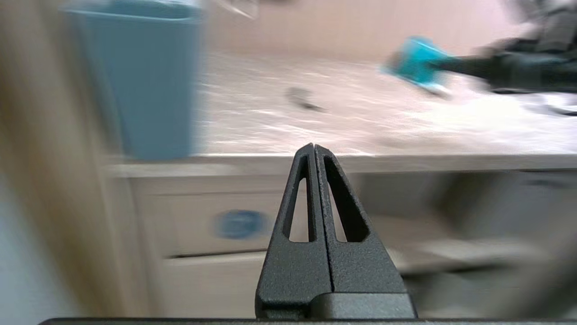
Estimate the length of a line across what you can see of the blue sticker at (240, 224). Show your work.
True span ≈ 9.1 cm
Opposite edges: (218, 224), (263, 224)
Span in the image = 263 - 218 = 45 px
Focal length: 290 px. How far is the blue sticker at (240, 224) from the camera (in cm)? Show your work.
Depth = focal length * true span / span in the image = 290 * 9.1 / 45 = 58.6 cm
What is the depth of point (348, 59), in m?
0.905
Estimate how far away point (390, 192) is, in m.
0.893
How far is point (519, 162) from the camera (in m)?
0.562
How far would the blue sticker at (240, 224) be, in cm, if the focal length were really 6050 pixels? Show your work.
Depth = focal length * true span / span in the image = 6050 * 9.1 / 45 = 1223.4 cm
